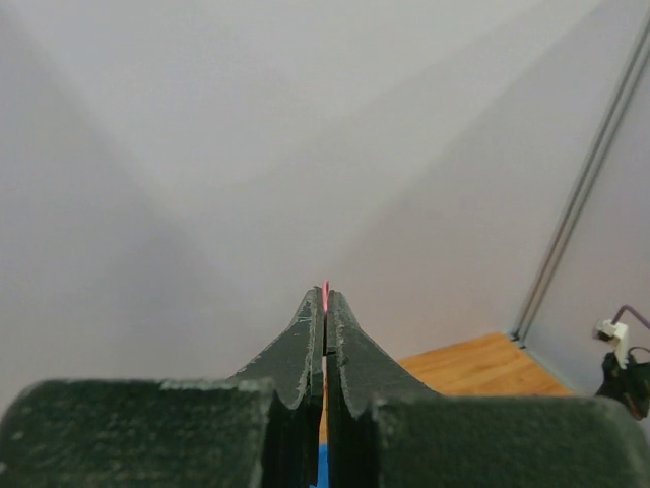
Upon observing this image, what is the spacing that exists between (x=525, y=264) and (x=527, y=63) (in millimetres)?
488

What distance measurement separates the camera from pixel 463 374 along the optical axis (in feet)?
3.25

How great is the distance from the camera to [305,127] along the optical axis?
2.069 ft

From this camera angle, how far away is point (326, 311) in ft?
0.40

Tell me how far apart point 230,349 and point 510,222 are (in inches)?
25.13

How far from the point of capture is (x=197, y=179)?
594 millimetres

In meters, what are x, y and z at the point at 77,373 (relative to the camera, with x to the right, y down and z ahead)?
(-0.370, 0.194, 0.652)

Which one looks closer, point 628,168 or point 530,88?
point 530,88

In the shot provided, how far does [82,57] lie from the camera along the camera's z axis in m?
0.47

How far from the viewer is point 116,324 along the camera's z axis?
0.64 m

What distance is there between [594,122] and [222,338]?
86.7cm

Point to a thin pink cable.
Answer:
(325, 291)

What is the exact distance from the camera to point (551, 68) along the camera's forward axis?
787 mm

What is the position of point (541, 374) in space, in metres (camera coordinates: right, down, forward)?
(0.513, 0.308, 1.024)

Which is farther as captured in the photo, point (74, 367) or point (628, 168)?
point (628, 168)

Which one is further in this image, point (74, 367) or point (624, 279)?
point (624, 279)

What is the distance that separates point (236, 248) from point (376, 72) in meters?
0.33

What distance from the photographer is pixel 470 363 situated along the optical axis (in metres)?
1.02
